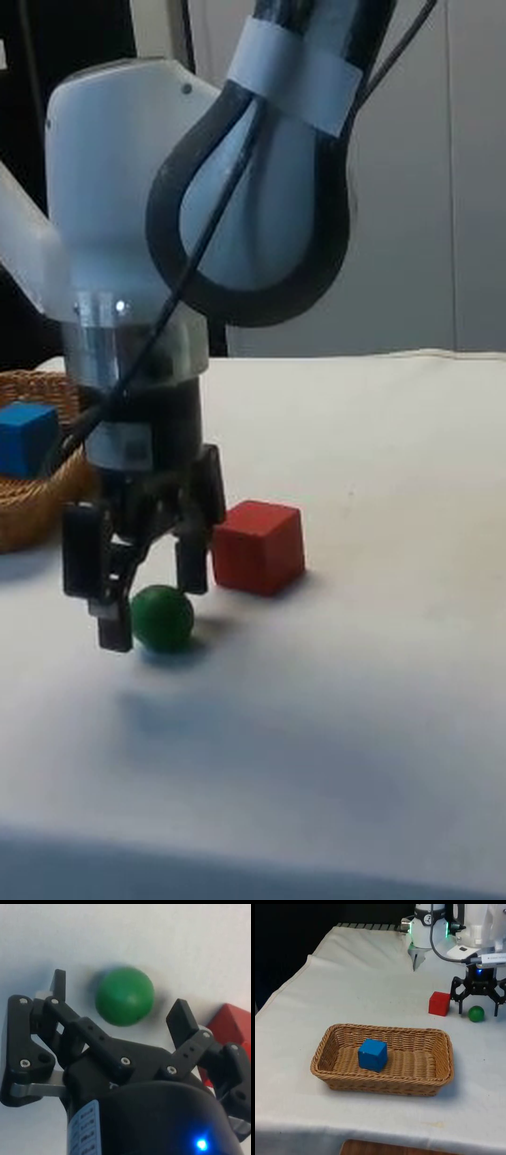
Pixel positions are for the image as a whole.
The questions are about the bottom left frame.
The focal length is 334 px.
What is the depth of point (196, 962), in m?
0.250
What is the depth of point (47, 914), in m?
0.236
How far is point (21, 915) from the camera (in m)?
0.238
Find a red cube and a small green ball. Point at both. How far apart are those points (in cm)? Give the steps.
Red cube: pixel (232, 1025), depth ≈ 25.2 cm
Small green ball: pixel (125, 995), depth ≈ 22.7 cm
Gap in the image plane ≈ 8.5 cm
Depth gap = 25.2 − 22.7 = 2.5 cm
Total distance = √(gap in the image plane² + depth gap²) = √(8.5² + 2.5²) = 8.9 cm
